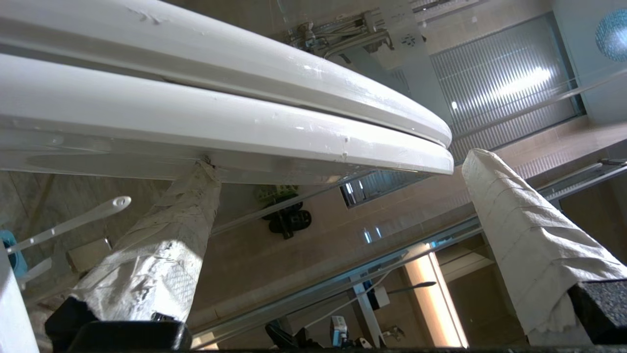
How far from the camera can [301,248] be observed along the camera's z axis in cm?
166.8

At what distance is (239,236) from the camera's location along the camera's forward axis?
1.665m

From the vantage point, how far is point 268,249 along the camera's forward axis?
65.84 inches
